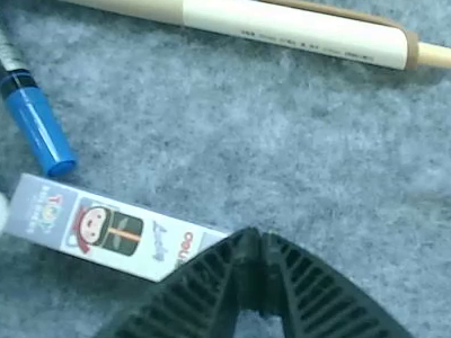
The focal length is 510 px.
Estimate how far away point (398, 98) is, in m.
0.145
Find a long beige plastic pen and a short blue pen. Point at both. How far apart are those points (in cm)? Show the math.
Long beige plastic pen: at (226, 17), depth ≈ 14.4 cm
Short blue pen: at (34, 118), depth ≈ 14.2 cm
Difference across the image ≈ 6.0 cm
Depth difference = 14.4 − 14.2 = 0.2 cm
Straight-line distance = √(difference across the image² + depth difference²) = √(6.0² + 0.2²) = 6.0 cm
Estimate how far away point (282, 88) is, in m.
0.148
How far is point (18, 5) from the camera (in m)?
0.159
